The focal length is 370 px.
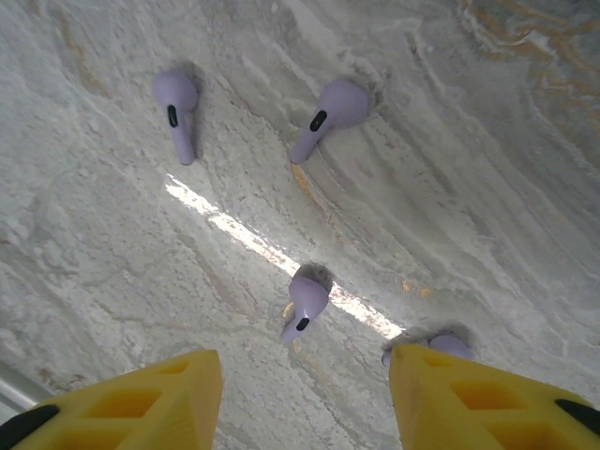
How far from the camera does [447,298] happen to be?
14.0cm

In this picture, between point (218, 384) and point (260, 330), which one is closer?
point (218, 384)

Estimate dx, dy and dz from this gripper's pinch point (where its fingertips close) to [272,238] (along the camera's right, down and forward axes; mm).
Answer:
(-13, -30, 54)

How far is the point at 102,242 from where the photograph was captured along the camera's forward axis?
0.537 feet

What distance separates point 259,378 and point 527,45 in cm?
16.5

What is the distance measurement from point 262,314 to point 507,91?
124mm

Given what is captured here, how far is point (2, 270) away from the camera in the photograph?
0.181 metres

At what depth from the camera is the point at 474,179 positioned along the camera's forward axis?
0.412 feet

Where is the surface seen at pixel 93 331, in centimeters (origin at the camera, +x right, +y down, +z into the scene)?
(-10.4, 5.3, 18.1)

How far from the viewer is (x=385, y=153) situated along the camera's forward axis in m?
0.129

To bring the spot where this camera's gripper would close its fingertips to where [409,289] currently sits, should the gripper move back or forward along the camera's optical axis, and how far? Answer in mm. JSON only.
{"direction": "forward", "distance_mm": 49}

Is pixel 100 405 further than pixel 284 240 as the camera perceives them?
No

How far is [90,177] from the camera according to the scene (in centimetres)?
15.5

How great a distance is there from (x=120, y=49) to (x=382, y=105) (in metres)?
0.100

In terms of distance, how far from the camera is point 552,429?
2.23 inches

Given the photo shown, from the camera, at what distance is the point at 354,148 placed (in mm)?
130

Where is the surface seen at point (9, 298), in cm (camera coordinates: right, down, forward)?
(-14.9, 3.8, 18.6)

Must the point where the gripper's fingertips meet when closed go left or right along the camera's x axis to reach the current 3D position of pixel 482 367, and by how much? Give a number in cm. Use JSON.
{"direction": "right", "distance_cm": 3.7}

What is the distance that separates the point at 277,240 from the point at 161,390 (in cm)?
8.3

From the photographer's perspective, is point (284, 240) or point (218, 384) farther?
point (284, 240)

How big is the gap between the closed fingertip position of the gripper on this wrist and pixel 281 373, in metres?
0.080

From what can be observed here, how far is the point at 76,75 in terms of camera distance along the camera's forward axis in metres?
0.143

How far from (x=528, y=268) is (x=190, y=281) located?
0.134 meters

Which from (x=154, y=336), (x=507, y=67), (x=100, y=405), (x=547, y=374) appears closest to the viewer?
(x=100, y=405)

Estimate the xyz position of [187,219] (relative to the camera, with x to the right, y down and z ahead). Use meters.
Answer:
(-0.047, -0.002, 0.152)

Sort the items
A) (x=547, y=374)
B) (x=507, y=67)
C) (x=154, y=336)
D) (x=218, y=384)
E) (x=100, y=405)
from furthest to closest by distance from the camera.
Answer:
(x=154, y=336) > (x=547, y=374) > (x=507, y=67) > (x=218, y=384) > (x=100, y=405)

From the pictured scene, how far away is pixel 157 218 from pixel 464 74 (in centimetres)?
12.8
